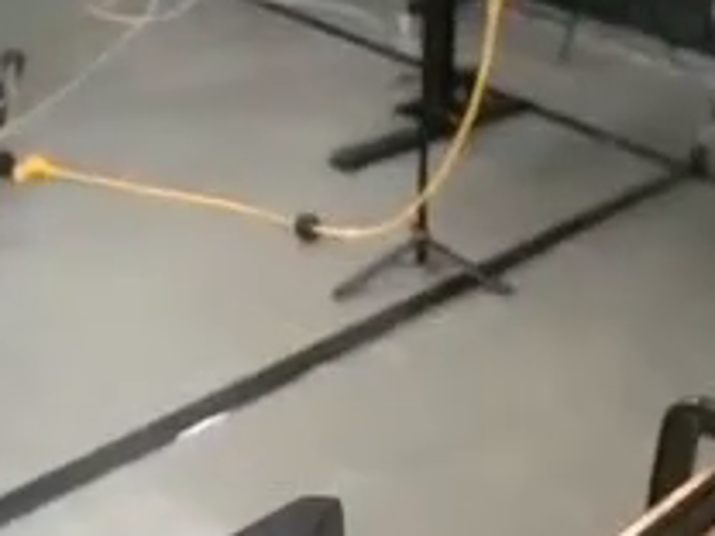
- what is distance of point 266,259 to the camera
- approximately 2.64 m
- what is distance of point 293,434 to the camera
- approximately 2.09 m
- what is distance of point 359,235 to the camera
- approximately 2.74 m
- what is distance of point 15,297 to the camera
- approximately 2.52 m
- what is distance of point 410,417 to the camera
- approximately 2.12 m
